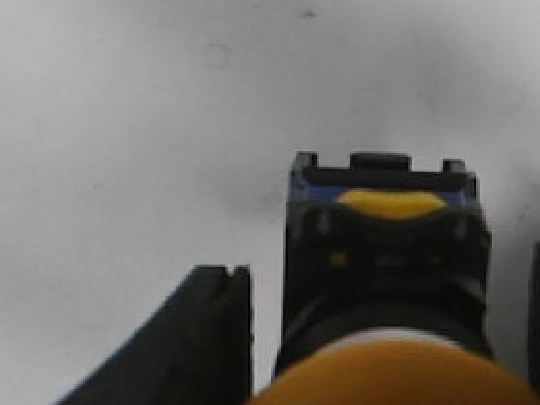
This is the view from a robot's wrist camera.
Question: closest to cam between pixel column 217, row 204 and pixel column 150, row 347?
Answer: Going with pixel column 150, row 347.

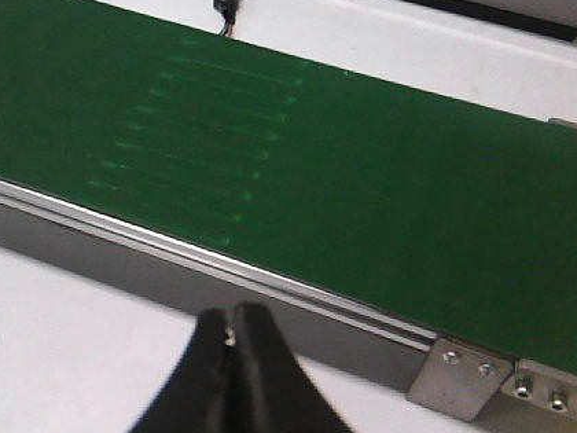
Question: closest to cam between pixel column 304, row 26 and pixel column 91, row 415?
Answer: Going with pixel column 91, row 415.

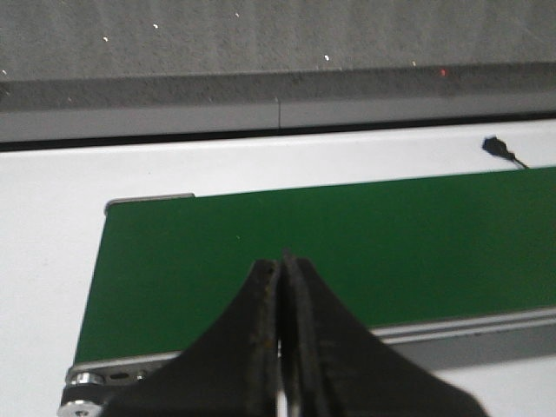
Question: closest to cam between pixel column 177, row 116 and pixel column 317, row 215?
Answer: Going with pixel column 317, row 215.

